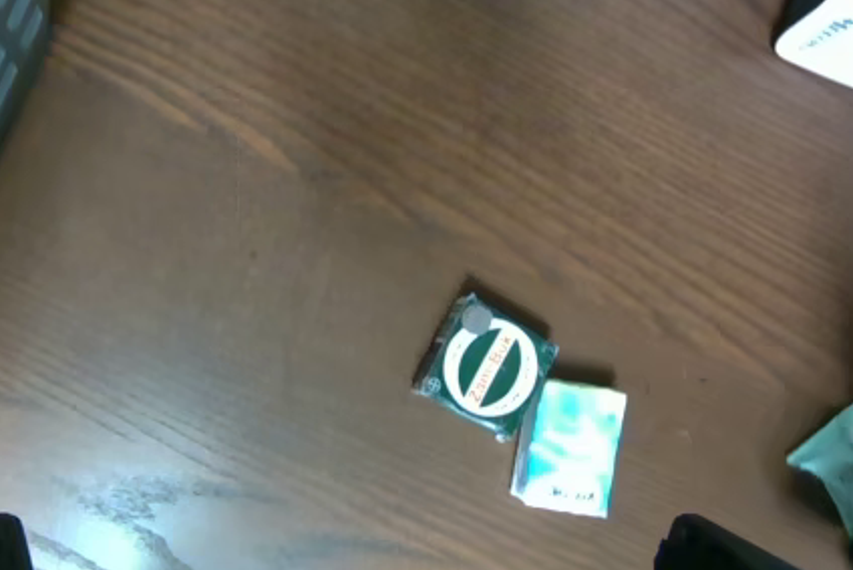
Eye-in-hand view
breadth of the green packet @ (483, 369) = 6.6 cm.
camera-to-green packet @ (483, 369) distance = 37.7 cm.
